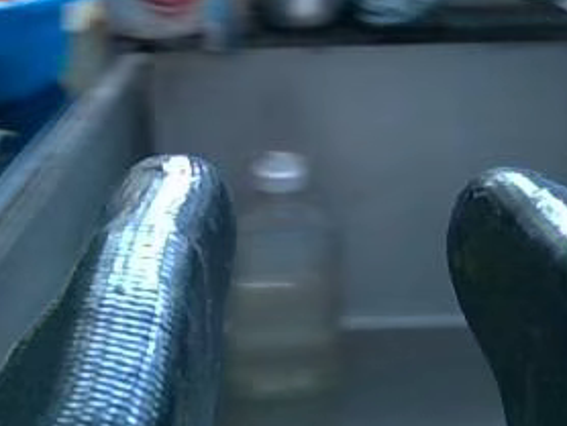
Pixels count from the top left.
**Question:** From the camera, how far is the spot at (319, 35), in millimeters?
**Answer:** 542 millimeters

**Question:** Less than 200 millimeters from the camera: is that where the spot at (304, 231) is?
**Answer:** no

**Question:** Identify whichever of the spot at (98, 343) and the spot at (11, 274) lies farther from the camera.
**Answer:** the spot at (11, 274)

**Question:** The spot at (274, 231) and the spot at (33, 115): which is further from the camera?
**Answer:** the spot at (274, 231)

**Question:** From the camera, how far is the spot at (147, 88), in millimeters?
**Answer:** 545 millimeters

